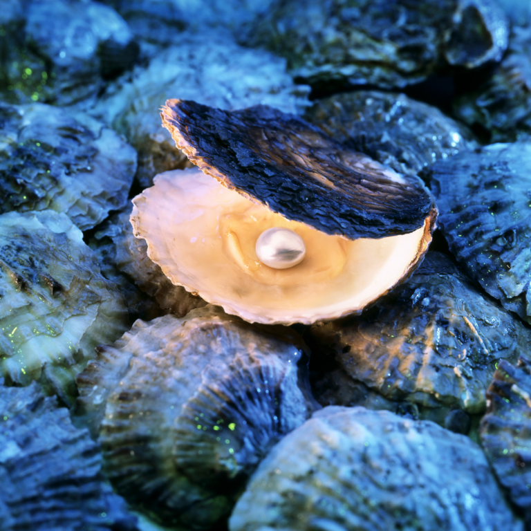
<question>quick q: the scallop-like ribbed shell seen at (191,410) farther from cam than pixel (524,211)?</question>
<answer>no</answer>
<question>The closed oyster shell seen at (372,479) is how far from the camera? (in centimeters)</question>
<answer>18.5 cm</answer>
<question>What's the depth to pixel (401,340)? (in centimeters)</question>
<answer>22.6 cm</answer>
<question>Work out how far the scallop-like ribbed shell seen at (191,410) is from the closed oyster shell seen at (372,479). (in centimeters)</question>
<answer>5.0 cm</answer>
